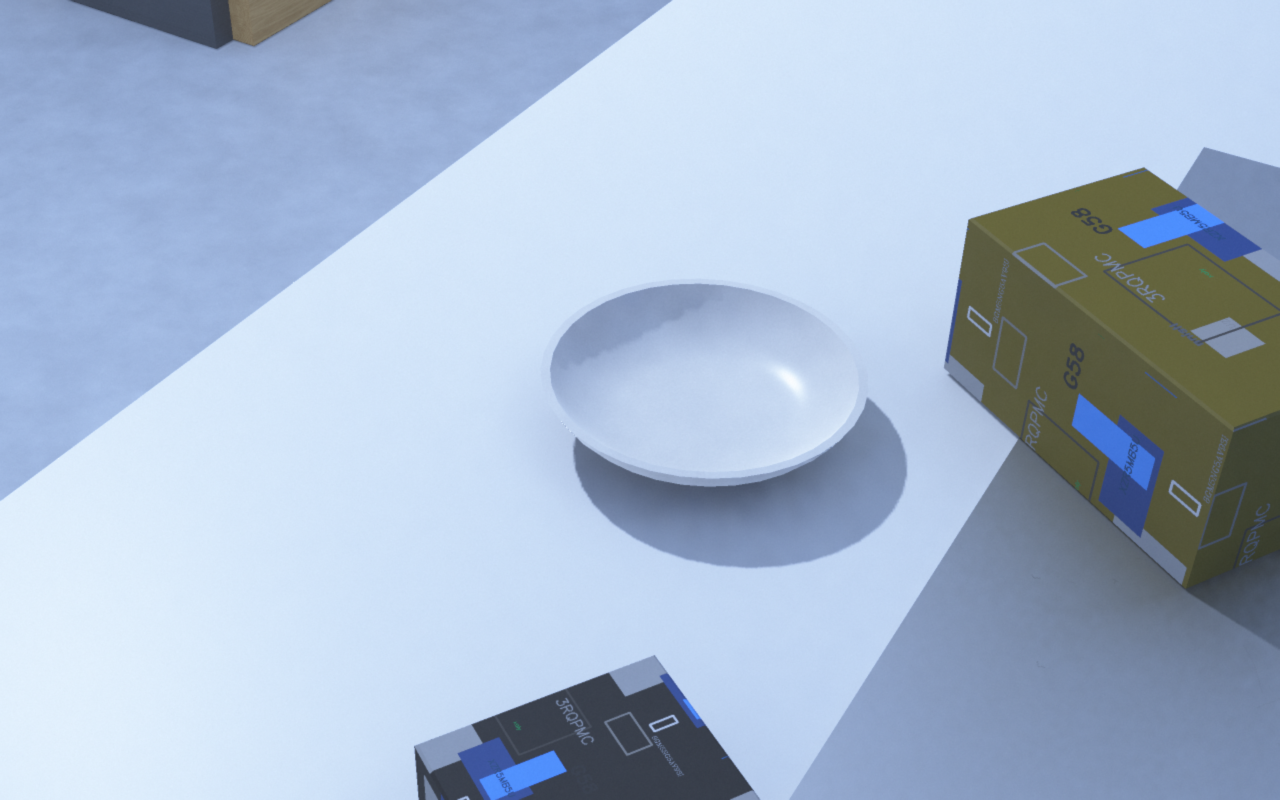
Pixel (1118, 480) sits 21 in from the camera.
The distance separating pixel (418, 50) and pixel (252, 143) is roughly 12 in.
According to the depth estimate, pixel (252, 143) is 83 in from the camera.
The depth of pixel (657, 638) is 20 in.
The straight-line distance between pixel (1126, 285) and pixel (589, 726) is 9 in.
